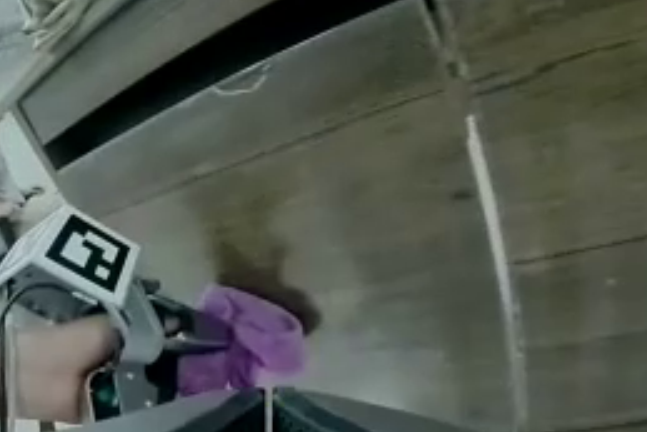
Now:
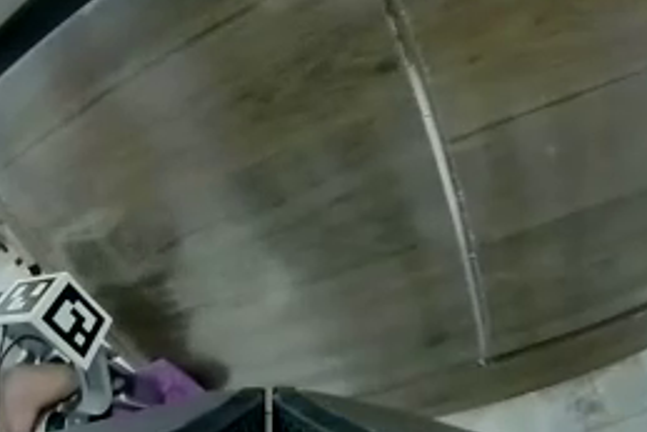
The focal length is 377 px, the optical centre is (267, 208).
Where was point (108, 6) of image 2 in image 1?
[203, 105]
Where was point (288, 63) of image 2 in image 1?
[368, 181]
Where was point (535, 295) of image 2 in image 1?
[575, 394]
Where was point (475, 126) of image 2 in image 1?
[543, 253]
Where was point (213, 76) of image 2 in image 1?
[297, 181]
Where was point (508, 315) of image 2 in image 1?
[547, 405]
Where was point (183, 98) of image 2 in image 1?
[269, 195]
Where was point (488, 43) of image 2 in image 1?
[568, 183]
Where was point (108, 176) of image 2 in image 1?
[197, 242]
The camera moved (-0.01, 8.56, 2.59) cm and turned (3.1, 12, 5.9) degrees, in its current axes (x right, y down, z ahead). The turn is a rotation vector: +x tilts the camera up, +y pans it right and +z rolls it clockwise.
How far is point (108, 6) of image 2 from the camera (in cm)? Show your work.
In image 1: (203, 105)
Lens distortion: too large to triangulate
Estimated depth ≈ 22.9 cm
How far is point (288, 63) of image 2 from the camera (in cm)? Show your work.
In image 1: (368, 181)
Lens distortion: small
Without the rotation = (368, 181) rotated by (-3.1, -12, -5.9) degrees = (285, 196)
Shift in y = 196 − 63 = 133 px
Pixels from centre = 196 − 208 = -12 px
Depth = (focal length × move down − pixels from centre × move ahead) ÷ shift = (377 × 8.56 − (-12) × 2.59) ÷ 133 = (3227.12 − (-31.08)) ÷ 133 = 3258.2 ÷ 133 = 24.5 cm
